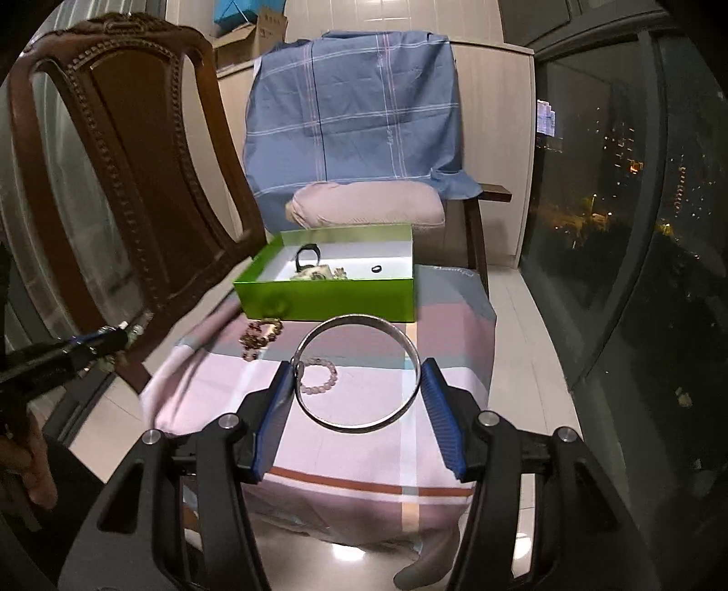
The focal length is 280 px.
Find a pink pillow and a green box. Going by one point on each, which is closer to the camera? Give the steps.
Pink pillow: at (372, 202), depth ~ 65.9 cm
Green box: at (266, 294), depth ~ 40.8 cm
Compare the depths: 40.8 < 65.9
Answer: green box
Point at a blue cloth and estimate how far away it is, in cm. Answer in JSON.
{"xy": [342, 107], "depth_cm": 99.4}
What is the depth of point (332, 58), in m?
0.871
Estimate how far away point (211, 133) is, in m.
0.416
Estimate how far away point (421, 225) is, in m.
0.567
